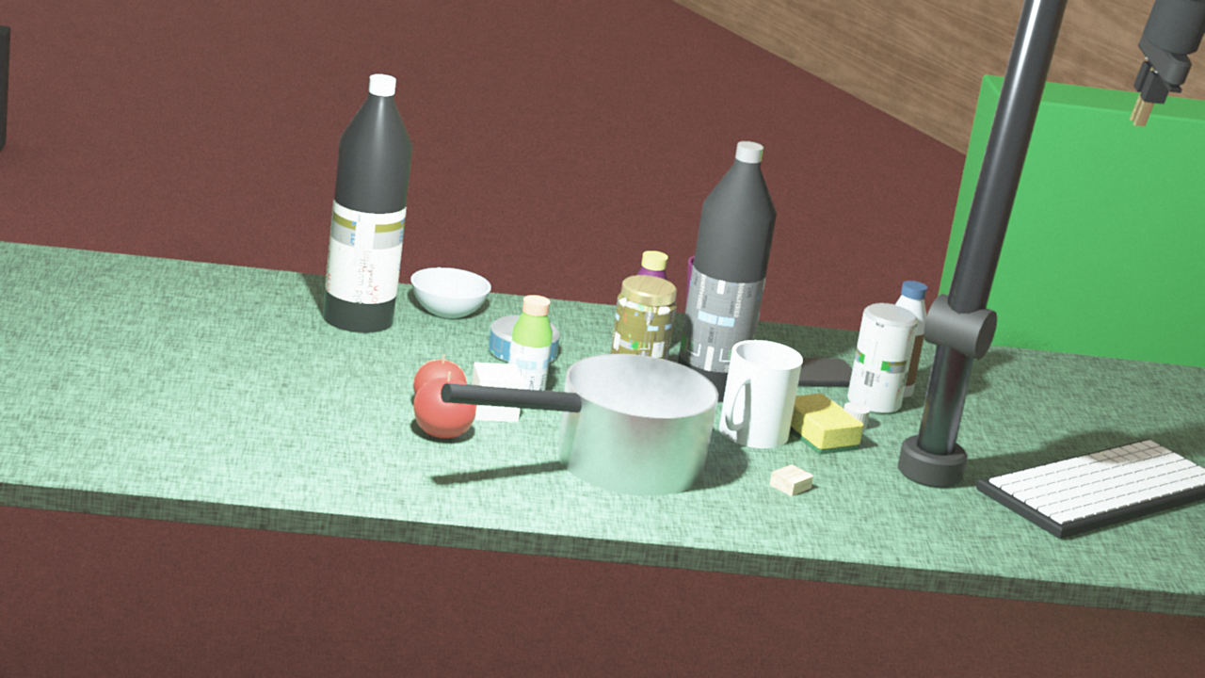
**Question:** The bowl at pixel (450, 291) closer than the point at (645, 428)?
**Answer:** no

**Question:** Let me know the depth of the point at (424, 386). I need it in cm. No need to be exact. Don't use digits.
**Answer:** two hundred fifty-nine centimetres

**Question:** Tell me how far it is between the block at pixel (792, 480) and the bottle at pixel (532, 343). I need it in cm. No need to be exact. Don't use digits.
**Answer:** thirty-four centimetres

